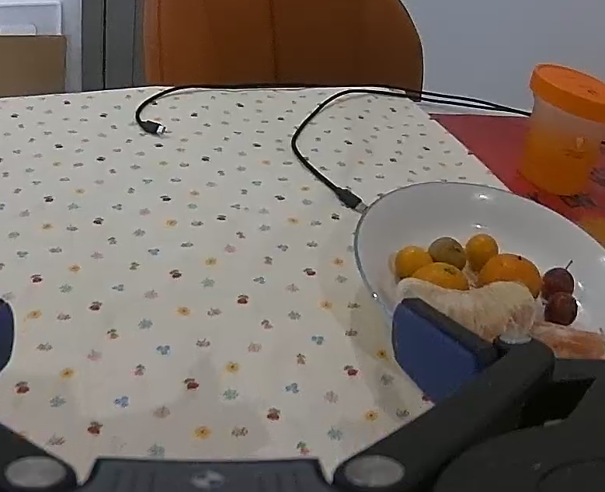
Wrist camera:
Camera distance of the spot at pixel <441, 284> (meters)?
0.337 meters
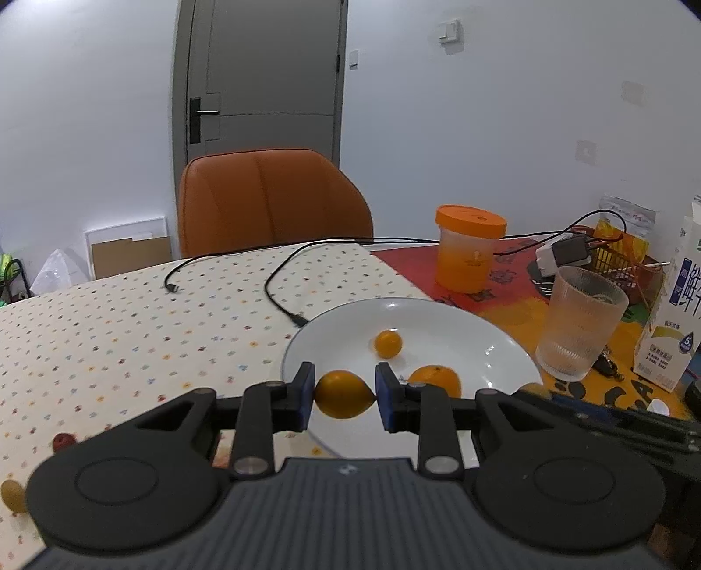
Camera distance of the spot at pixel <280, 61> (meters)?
1.306 meters
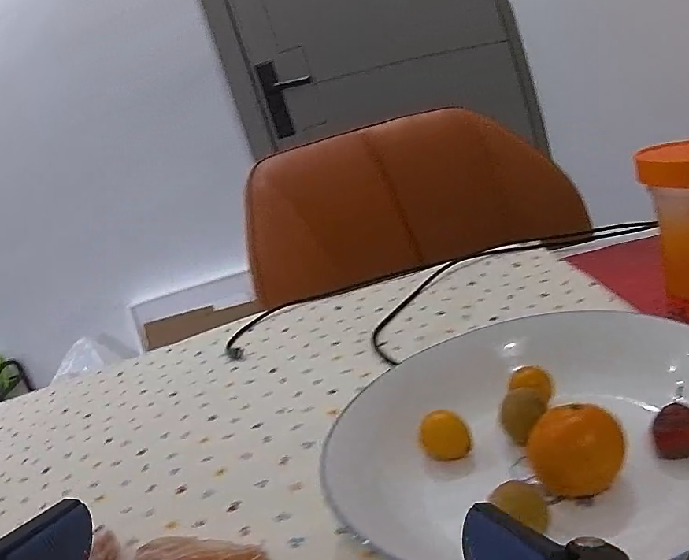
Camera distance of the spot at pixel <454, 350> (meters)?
0.327 meters
